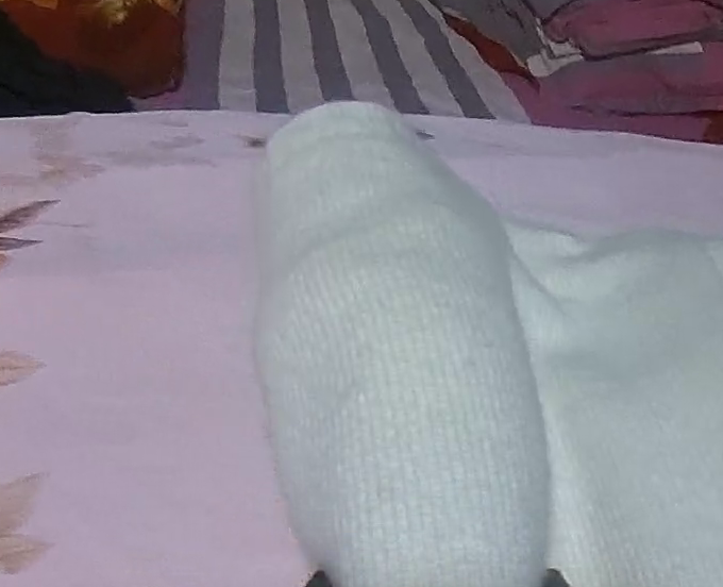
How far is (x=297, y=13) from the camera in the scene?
147.3cm

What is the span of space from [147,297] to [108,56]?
2.702 ft

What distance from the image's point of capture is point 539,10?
4.548 ft

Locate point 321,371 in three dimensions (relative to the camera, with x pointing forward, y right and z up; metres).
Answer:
(0.164, -0.008, -0.016)

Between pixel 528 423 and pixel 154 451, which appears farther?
pixel 154 451

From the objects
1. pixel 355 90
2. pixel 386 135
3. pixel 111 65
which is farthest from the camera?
pixel 355 90

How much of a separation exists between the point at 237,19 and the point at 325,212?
52.63 inches

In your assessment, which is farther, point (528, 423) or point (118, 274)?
point (118, 274)

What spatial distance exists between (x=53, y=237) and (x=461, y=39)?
118.6 centimetres

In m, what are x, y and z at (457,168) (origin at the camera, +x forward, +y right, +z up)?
(0.492, 0.059, 0.079)

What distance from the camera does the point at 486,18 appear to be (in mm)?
1492

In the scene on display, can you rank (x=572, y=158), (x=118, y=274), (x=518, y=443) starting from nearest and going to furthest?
(x=518, y=443), (x=118, y=274), (x=572, y=158)

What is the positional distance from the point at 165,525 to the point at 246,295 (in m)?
0.131

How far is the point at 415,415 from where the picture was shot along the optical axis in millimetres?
151

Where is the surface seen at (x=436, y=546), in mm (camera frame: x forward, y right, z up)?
(134, 13, -44)

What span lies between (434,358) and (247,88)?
1.102m

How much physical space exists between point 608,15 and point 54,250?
1191 mm

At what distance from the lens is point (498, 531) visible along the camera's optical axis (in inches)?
5.38

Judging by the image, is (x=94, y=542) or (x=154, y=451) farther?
(x=154, y=451)

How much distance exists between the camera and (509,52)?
139.1cm

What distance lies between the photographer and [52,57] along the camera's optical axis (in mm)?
1027

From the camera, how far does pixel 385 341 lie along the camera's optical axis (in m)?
0.163

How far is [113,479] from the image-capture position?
28.4cm
